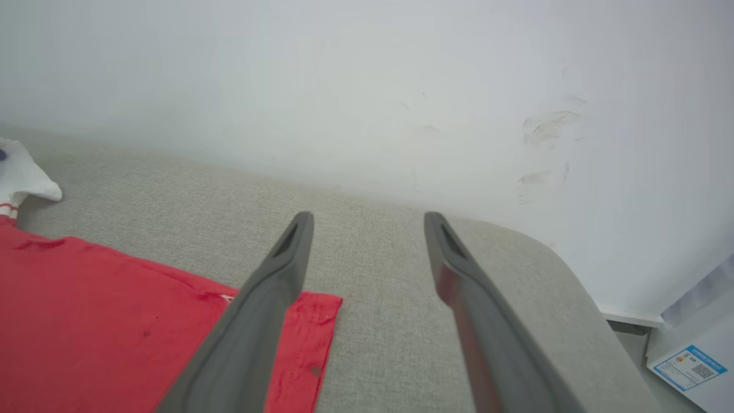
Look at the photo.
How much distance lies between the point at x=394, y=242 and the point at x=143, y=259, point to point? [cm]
About 22.9 cm.
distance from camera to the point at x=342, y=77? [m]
0.447 m or so.
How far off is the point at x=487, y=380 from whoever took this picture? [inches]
2.3 in from the camera.
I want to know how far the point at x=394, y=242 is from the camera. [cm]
It's about 30.9 cm away.
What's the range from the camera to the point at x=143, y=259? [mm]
Looks like 226 mm.
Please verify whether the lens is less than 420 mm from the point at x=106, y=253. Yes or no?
Yes.
